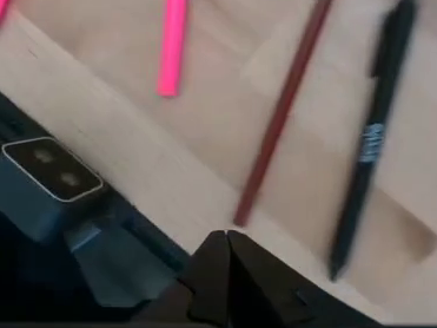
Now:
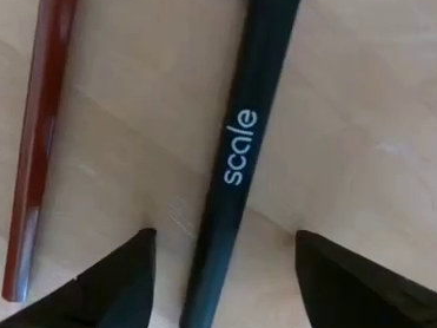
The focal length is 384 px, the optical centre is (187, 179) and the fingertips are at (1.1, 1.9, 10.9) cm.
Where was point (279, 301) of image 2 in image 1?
[399, 251]
